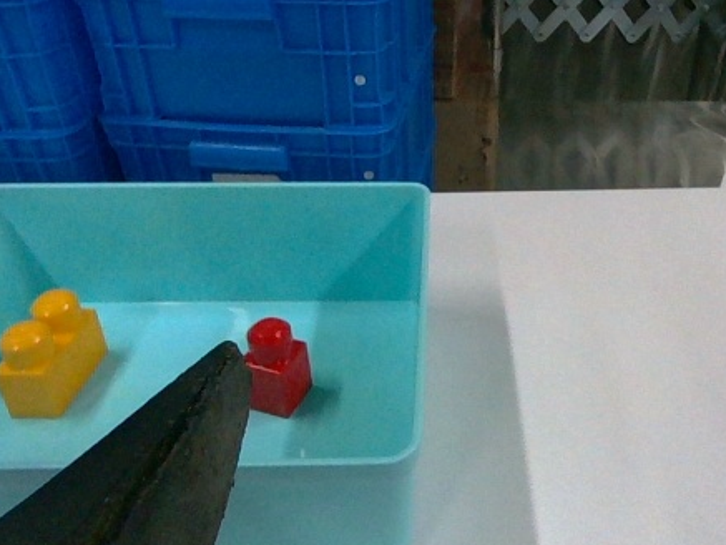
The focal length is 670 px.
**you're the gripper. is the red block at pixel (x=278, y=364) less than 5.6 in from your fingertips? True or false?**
false

